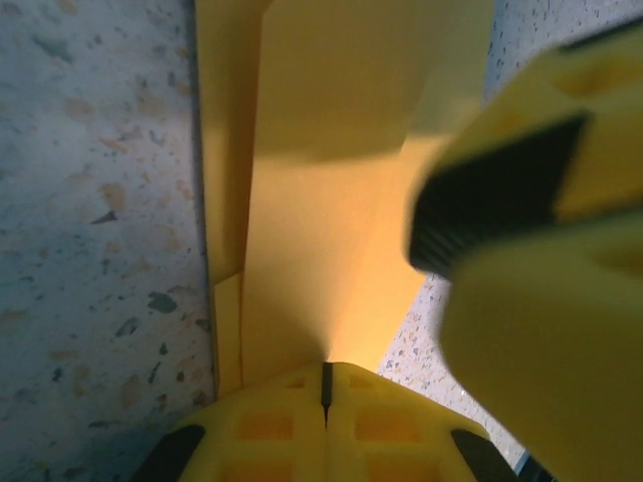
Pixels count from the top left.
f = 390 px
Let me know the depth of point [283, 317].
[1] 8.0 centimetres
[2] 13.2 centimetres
1

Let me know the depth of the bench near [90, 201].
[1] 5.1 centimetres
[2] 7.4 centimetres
1

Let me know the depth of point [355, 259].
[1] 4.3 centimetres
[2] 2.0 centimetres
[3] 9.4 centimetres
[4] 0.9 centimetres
3

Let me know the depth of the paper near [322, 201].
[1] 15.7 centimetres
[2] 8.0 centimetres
2

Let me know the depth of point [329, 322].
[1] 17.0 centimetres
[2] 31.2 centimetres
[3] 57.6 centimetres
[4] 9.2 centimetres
4

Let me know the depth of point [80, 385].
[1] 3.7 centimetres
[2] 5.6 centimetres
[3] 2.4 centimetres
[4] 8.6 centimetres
2

